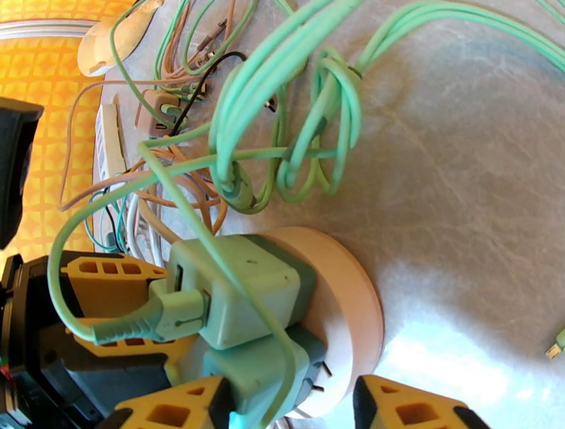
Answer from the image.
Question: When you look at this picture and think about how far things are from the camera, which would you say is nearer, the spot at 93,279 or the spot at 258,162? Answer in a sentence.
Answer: Comparing the spot at 93,279 with the spot at 258,162, the nearer to the camera is the spot at 93,279.

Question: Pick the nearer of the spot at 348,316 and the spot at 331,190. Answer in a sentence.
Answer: For the spot at 348,316 versus the spot at 331,190, closer to the camera is the spot at 348,316.

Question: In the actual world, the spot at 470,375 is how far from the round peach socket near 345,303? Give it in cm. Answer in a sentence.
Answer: The Euclidean distance from the spot at 470,375 to the round peach socket near 345,303 measures 6.8 cm.

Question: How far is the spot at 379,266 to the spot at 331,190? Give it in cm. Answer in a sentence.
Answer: The real-world distance between the spot at 379,266 and the spot at 331,190 is approximately 4.1 cm.

